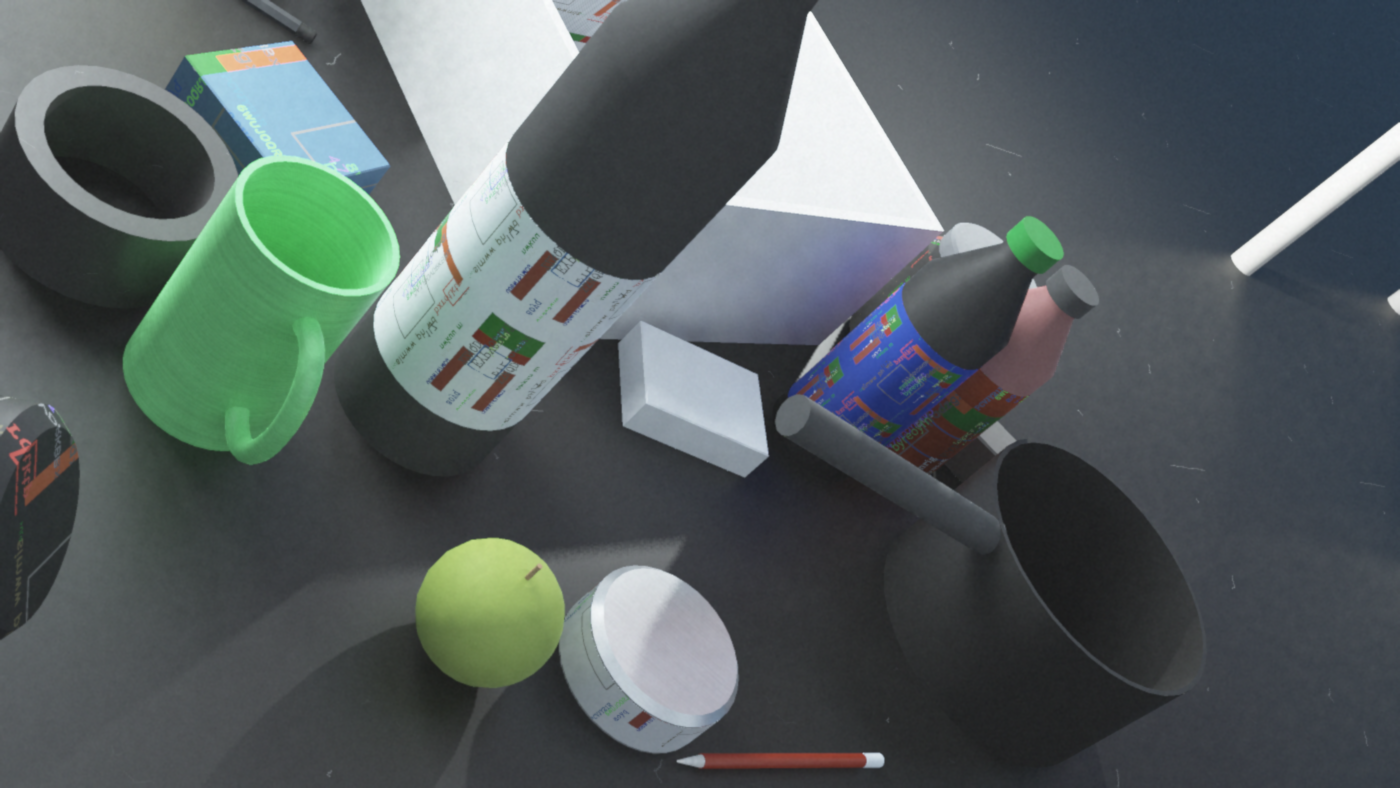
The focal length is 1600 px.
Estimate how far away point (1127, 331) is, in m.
1.383
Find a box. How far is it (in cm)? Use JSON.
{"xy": [276, 110], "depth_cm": 80.8}
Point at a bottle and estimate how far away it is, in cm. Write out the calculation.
Position in the image: (924, 339)
Edge pixels: (885, 301), (957, 386)
Size in pixels = √((957 - 885)² + (386 - 301)²) = 111 px
Real size ≈ 6.4 cm
Distance = focal length × real size / size in pixels = 1600 × 6.4 / 111 = 92.3 cm
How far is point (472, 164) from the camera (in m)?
0.890
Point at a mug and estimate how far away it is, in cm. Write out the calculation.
Position in the image: (260, 309)
Edge pixels: (177, 438), (349, 180)
Size in pixels = √((349 - 177)² + (438 - 180)²) = 310 px
Real size ≈ 13.2 cm
Distance = focal length × real size / size in pixels = 1600 × 13.2 / 310 = 68.1 cm
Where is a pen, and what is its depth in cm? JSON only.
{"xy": [783, 761], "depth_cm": 78.8}
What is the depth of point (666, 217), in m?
0.653
